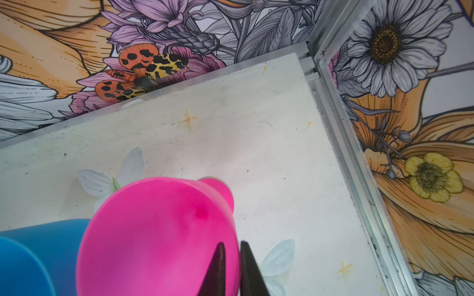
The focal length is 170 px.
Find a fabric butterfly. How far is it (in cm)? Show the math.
Pixel: (150, 66)
Opposite edges: (96, 85), (178, 55)
Apparent size = sqrt((178 - 96)^2 + (85 - 55)^2) = 87 px
Actual size: about 12.6 cm
Depth = focal length * actual size / apparent size = 170 * 12.6 / 87 = 24.6 cm
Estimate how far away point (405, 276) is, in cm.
26.7
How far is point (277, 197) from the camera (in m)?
0.246
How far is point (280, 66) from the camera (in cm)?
27.2
